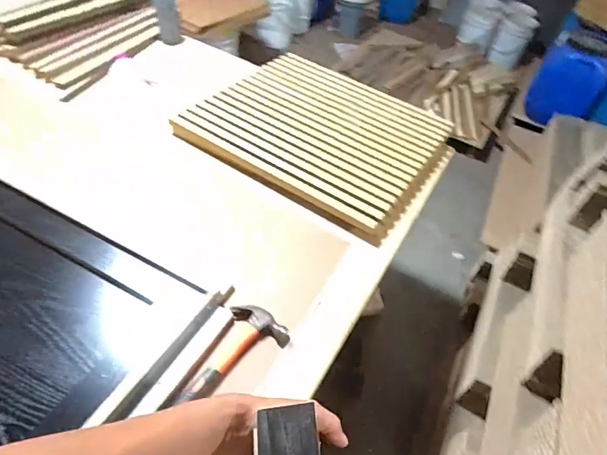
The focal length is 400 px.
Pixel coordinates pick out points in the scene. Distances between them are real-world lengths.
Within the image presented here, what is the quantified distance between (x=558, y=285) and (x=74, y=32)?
1496 mm

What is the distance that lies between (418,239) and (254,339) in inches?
54.20

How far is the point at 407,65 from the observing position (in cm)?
264.3

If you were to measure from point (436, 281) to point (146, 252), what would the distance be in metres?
1.344

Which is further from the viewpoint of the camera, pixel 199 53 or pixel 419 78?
pixel 419 78

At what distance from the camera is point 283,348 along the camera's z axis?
0.670m

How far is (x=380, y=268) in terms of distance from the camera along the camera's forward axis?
30.45 inches

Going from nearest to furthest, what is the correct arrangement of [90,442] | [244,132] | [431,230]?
[90,442], [244,132], [431,230]

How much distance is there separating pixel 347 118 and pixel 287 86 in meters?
0.216

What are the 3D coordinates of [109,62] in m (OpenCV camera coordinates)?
(-0.550, -0.473, 1.198)

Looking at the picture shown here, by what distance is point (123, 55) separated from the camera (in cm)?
121.8

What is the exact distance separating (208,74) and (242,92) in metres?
0.134

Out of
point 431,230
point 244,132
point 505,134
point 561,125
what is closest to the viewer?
point 244,132

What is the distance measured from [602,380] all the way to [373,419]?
27.08 inches

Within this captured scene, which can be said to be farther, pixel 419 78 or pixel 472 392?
pixel 419 78

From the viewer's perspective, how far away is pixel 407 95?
2.672 m

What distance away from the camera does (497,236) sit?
185.1cm

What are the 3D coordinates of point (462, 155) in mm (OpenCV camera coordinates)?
(1023, -464, 2506)

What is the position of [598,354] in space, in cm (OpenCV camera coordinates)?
(50.3, 21.7, 65.0)

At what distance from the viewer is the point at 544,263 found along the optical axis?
1068mm

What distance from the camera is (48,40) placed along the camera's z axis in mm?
1177

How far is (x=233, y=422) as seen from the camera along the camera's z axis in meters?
0.378

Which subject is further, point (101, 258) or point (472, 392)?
point (472, 392)
